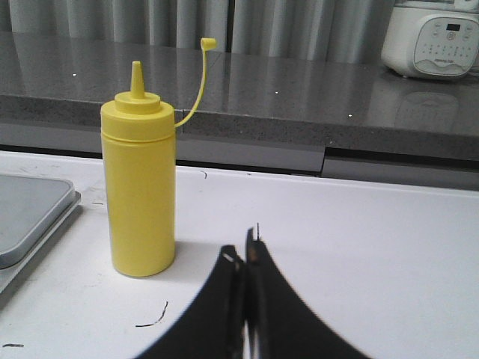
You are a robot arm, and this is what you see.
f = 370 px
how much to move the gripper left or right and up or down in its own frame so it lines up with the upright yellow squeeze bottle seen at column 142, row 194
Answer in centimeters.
Move 8.7 cm to the left and 6.2 cm down.

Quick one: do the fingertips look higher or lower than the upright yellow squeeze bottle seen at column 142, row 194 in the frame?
The fingertips are lower in the frame.

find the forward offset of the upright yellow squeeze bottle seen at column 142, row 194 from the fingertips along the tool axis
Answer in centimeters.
Still 19.7 cm.

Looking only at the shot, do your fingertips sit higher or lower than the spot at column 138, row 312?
The fingertips are higher in the shot.

